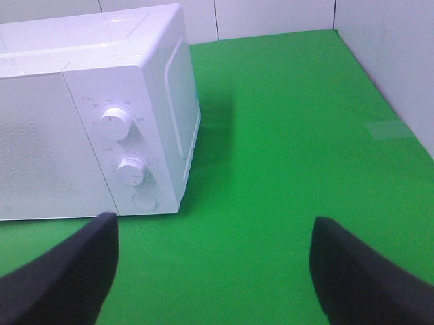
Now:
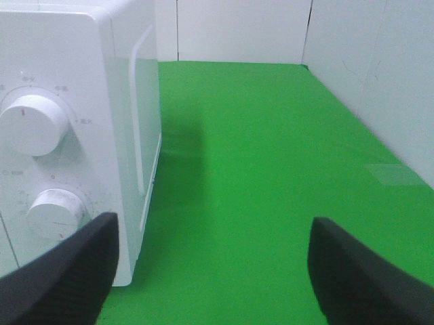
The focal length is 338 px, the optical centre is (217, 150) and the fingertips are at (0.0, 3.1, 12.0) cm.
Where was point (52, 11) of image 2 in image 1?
[118, 64]
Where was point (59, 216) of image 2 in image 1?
[133, 171]
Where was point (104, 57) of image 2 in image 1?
[147, 84]
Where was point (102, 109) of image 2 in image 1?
[148, 112]
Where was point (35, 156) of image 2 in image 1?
[117, 140]
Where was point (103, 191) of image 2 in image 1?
[155, 157]
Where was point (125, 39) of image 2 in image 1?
[159, 65]
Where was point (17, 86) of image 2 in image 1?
[105, 104]
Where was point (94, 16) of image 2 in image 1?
[139, 65]
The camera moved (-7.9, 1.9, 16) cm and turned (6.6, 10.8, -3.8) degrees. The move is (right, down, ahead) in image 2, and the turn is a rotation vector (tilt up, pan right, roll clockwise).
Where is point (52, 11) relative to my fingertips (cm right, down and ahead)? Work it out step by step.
Match in image 1: (118, 64)
Lens distortion: small
Corrected for the turn = (118, 64) rotated by (-6.6, -10.8, 3.8) degrees = (52, 91)
Shift in y = 91 − 11 = 80 px
Pixels from centre = 91 − 150 = -59 px
Depth = (focal length × move down − pixels from centre × move ahead) ÷ shift = (338 × 1.9 − (-59) × 16) ÷ 80 = (642.2 − (-944)) ÷ 80 = 1586.2 ÷ 80 = 19.8 cm
Right of the camera = (x − centre x) × depth ÷ focal length = (52 − 217) × 19.8 ÷ 338 = -9.7 cm
Down from the camera = (y − centre y) × depth ÷ focal length = (11 − 150) × 19.8 ÷ 338 = -8.1 cm
From the fingertips = (right, down, depth) − fingertips = (-9.7, -8.1, 19.8) − (0.0, 3.1, 12.0) = (-9.7, -11.2, 7.8) cm
Would closing now pinch that exact spot? no
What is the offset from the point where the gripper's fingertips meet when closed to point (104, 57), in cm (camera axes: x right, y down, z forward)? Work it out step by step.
Match in image 1: (147, 84)
Lens distortion: small
Corrected for the turn = (147, 84) rotated by (-6.6, -10.8, 3.8) degrees = (82, 114)
Shift in y = 114 − 57 = 57 px
Pixels from centre = 114 − 150 = -36 px
Depth = (focal length × move down − pixels from centre × move ahead) ÷ shift = (338 × 1.9 − (-36) × 16) ÷ 57 = (642.2 − (-576)) ÷ 57 = 1218.2 ÷ 57 = 21.4 cm
Right of the camera = (x − centre x) × depth ÷ focal length = (104 − 217) × 21.4 ÷ 338 = -7.2 cm
Down from the camera = (y − centre y) × depth ÷ focal length = (57 − 150) × 21.4 ÷ 338 = -5.9 cm
From the fingertips = (right, down, depth) − fingertips = (-7.2, -5.9, 21.4) − (0.0, 3.1, 12.0) = (-7.2, -9.0, 9.4) cm
Would closing now pinch that exact spot? no
